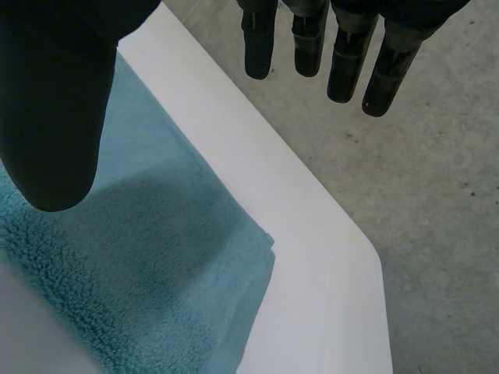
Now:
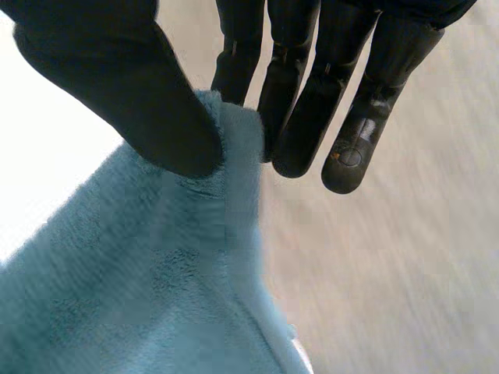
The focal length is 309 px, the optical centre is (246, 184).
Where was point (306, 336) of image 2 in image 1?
[369, 221]
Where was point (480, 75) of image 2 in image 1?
out of view
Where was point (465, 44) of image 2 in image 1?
out of view
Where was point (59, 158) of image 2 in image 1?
[157, 63]
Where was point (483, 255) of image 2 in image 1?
out of view
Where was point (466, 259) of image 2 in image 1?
out of view
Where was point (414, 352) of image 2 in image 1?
[470, 230]
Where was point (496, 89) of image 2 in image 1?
out of view
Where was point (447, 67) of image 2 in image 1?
out of view
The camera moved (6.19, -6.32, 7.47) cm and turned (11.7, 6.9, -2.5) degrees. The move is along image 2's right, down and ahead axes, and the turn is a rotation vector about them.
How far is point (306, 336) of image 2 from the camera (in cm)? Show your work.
In image 1: (369, 221)
Lens distortion: small
With the camera's turn undone = (369, 221) rotated by (-11.7, -6.9, 2.5) degrees = (329, 289)
Disparity in y = 289 - 336 = -47 px
Pixels from centre = 289 - 184 = 105 px
Depth = (focal length * move down - pixels from centre * move ahead) / disparity = (309 * (-6.32) - 105 * 7.47) / (-47) = (-1952.88 - 784.35) / (-47) = -2737.23 / (-47) = 58.2 cm
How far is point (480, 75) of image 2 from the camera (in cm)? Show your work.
In image 1: out of view, so can't triangulate
Depth by eye: about 46.3 cm
